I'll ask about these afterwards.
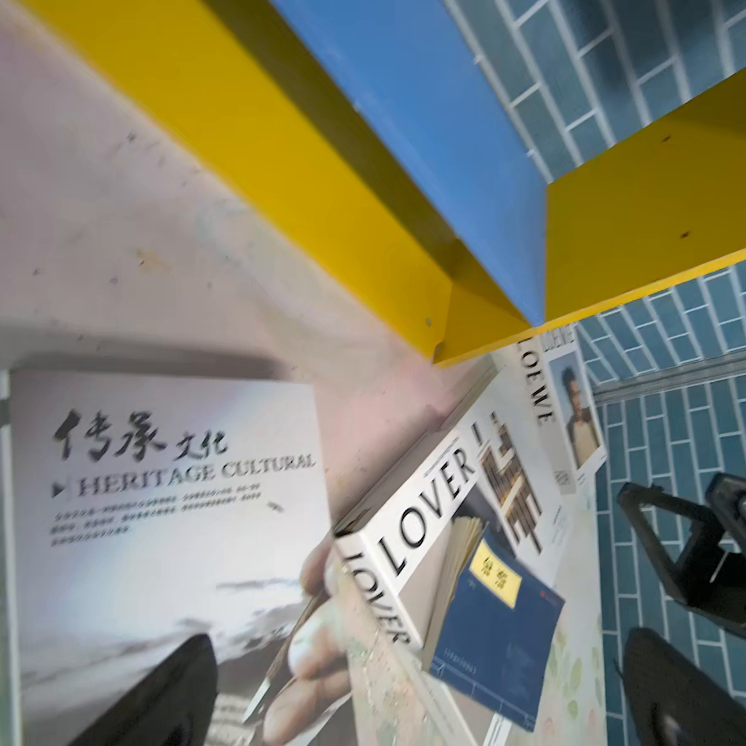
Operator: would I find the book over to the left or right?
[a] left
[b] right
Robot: a
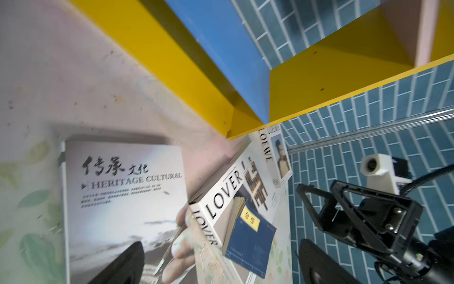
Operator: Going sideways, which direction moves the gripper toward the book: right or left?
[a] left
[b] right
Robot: a
